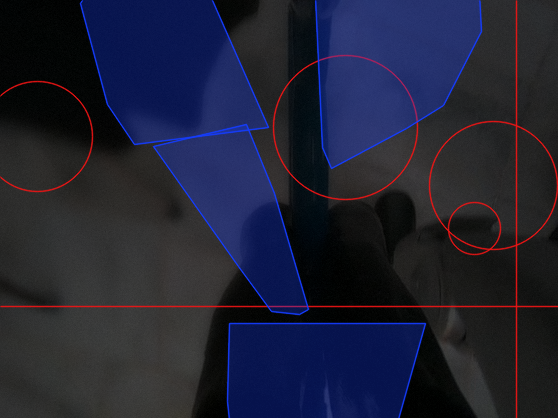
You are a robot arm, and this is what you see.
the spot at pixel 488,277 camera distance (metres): 0.208
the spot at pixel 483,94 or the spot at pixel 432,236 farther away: spot at pixel 483,94
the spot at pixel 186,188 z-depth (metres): 0.634
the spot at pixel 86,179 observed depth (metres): 0.665
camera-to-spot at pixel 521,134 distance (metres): 0.561
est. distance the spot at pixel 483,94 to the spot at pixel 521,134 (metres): 0.086
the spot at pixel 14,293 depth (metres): 0.685
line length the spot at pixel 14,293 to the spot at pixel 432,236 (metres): 0.769
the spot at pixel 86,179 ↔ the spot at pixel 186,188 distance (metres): 0.202
